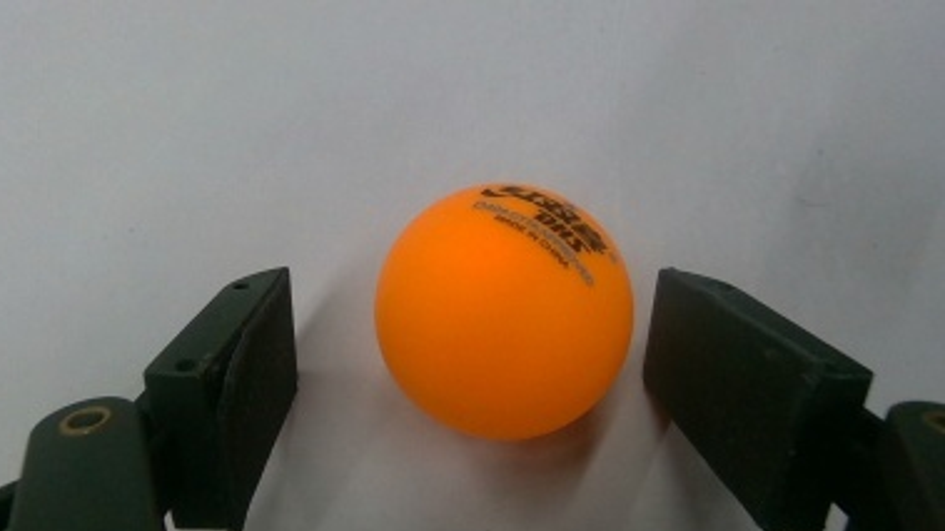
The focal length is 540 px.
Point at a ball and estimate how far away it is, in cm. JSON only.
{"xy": [504, 310], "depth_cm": 6.9}
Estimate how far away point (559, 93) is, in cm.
13.8
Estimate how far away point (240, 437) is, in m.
0.071
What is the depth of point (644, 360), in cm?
10.2
